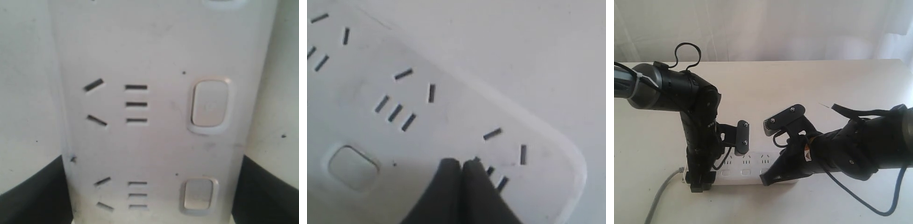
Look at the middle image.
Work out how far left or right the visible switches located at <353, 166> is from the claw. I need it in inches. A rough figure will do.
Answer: I'd say 2 in to the left.
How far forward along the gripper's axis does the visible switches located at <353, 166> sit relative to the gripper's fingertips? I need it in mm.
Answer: Looks like 32 mm.
